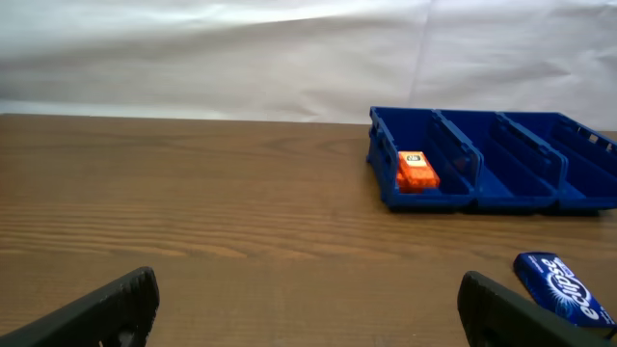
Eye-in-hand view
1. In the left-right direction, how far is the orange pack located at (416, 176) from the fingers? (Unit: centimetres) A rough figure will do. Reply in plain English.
Seen from the wrist camera, the orange pack located at (416, 176) is offset from the fingertips by 12 cm to the right.
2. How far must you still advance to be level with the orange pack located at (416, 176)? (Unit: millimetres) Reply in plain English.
The forward distance from the fingertips along the approach axis to the orange pack located at (416, 176) is 275 mm.
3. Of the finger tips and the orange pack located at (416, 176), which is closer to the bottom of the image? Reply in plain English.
The finger tips are nearer the bottom of the image than the orange pack located at (416, 176).
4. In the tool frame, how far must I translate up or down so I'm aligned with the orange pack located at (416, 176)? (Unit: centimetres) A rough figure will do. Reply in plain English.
The up/down move of the end effector in its own frame that lines it up with the orange pack located at (416, 176) is 10 cm down.
